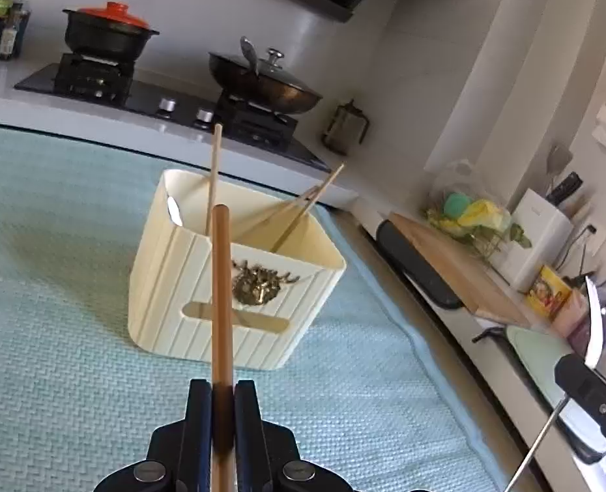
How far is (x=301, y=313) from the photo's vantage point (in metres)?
0.344

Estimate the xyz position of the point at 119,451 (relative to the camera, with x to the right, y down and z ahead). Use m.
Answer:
(-0.120, 0.140, 0.226)

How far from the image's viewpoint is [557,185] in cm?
92.4

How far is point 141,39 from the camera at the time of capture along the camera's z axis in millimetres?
812

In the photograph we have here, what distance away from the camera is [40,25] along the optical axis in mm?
880

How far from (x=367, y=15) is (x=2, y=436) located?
4.949 ft

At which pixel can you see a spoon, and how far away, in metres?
(174, 211), 0.293 metres

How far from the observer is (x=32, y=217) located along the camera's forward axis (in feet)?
1.288

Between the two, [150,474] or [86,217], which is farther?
[86,217]

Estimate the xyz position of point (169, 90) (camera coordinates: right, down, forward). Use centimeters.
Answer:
(-37.7, -47.3, 109.3)

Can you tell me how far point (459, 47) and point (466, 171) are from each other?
0.360m

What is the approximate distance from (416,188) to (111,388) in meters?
0.986

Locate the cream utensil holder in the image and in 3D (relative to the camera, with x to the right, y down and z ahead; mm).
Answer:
(170, 289), at (-100, 32, 291)

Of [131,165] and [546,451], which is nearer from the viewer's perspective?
[546,451]

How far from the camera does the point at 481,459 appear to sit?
410 millimetres

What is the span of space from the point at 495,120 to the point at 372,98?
1.419 ft

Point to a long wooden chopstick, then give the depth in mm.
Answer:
(222, 302), 134 mm

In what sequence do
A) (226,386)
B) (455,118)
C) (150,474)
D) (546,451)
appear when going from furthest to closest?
(455,118)
(546,451)
(226,386)
(150,474)

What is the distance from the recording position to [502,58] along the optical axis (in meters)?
0.971

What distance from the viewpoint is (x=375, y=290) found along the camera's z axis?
66.1 cm
